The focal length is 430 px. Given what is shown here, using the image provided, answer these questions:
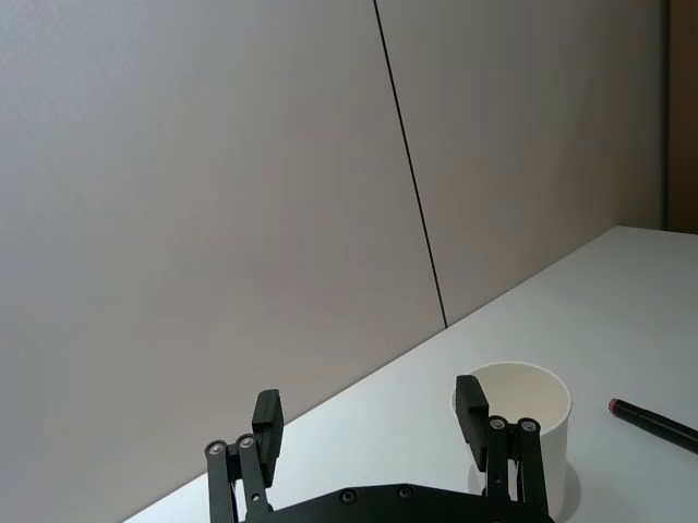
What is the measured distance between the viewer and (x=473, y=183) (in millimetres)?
622

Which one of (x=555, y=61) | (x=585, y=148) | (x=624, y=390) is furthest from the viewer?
(x=585, y=148)

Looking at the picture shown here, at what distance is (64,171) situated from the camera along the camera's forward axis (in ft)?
1.24

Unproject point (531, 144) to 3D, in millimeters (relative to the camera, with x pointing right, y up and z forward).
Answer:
(279, 171, 660)

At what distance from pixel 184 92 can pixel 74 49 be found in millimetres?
93

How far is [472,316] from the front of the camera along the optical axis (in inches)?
25.92

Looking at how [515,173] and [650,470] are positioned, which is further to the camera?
[515,173]

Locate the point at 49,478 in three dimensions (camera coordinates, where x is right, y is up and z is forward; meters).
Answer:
(-0.292, -0.217, 0.413)

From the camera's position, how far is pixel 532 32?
2.021 feet

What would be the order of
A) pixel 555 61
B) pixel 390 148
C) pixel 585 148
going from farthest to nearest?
1. pixel 585 148
2. pixel 555 61
3. pixel 390 148

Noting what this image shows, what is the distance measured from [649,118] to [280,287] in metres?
0.74

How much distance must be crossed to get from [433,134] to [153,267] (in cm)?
38.2

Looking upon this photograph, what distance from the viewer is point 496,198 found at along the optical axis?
0.65m

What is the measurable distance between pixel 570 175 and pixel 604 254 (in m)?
0.14

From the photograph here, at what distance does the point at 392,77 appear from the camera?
0.53 m

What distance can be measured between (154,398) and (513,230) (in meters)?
0.55

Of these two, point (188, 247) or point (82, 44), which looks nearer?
point (82, 44)

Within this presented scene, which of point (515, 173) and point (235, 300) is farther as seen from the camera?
point (515, 173)

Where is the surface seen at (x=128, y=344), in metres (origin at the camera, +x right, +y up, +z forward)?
(-0.224, -0.090, 0.429)

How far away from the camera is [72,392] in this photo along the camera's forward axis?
1.347 ft

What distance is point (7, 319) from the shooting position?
37.5 centimetres

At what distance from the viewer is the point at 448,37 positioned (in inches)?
21.83

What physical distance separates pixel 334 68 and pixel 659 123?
0.66 meters
